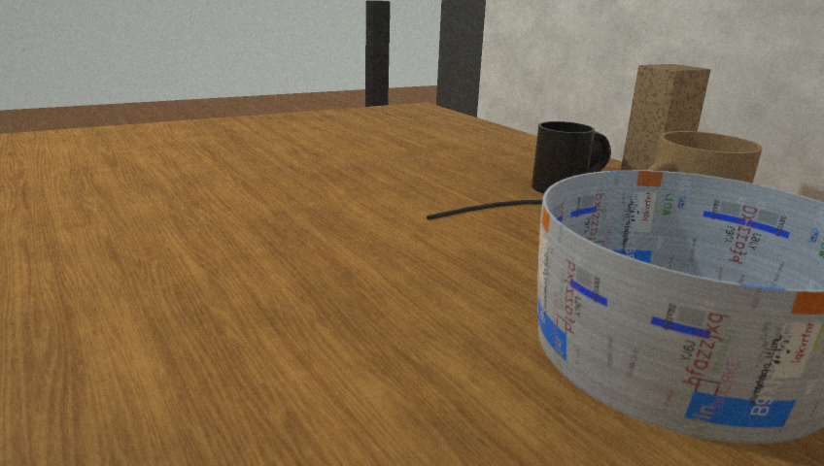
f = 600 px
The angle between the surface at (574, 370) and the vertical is 8°.
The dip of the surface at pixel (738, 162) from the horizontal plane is 89°.
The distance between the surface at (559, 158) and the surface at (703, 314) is 45.9 centimetres.
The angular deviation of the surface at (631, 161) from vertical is 0°.
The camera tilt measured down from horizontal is 22°.
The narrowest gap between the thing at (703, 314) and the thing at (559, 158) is 24.3 centimetres.
